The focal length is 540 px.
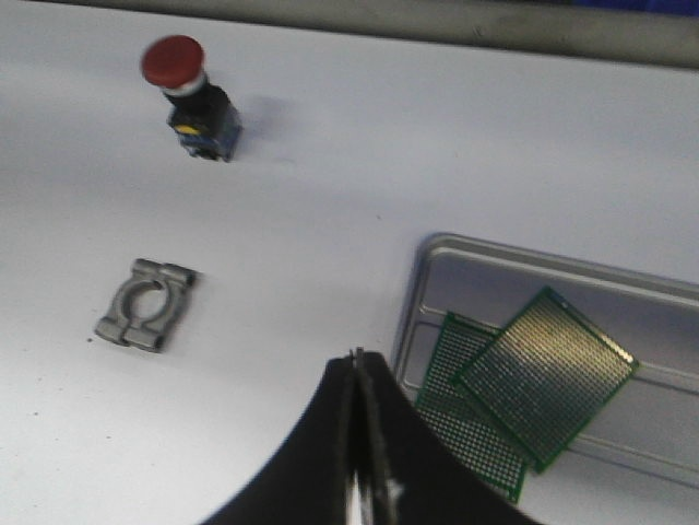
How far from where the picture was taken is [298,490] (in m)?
0.068

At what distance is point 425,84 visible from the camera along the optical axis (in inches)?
15.39

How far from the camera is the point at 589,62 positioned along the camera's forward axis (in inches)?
15.05

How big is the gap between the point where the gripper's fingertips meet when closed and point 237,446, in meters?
0.194

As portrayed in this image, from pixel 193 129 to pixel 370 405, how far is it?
0.962ft

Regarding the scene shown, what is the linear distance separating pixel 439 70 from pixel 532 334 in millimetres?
206

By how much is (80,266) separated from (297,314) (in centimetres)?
14.9

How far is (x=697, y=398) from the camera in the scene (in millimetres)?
271

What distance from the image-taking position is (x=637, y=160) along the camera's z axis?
0.343 m

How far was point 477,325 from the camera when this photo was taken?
0.987ft

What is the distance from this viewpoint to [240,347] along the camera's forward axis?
31.2 cm

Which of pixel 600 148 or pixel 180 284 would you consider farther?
pixel 600 148

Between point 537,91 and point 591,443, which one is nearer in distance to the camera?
point 591,443

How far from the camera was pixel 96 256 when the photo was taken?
1.157 feet

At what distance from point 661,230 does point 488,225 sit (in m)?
0.098

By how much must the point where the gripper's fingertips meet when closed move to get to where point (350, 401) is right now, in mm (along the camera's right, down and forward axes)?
(-2, -6, -25)

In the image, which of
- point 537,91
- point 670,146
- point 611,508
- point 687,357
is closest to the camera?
point 611,508

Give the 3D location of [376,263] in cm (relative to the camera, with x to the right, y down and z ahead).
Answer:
(1.8, 0.8, 32.9)

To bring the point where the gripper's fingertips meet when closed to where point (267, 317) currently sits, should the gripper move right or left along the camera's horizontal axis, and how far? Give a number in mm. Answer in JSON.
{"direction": "left", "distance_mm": 50}

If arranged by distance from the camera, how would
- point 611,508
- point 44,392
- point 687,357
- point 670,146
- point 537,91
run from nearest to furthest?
point 611,508, point 687,357, point 44,392, point 670,146, point 537,91

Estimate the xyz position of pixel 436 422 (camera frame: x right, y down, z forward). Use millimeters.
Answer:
(46, 89, 278)

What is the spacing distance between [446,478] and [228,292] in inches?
10.76

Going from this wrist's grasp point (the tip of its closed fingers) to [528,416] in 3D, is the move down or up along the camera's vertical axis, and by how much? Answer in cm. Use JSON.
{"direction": "down", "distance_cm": 5.2}

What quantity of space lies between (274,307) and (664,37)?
305 mm

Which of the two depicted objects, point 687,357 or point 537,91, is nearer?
point 687,357

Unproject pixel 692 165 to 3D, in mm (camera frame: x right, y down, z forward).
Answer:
(215, -52, 336)

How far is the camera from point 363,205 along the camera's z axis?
1.147 feet
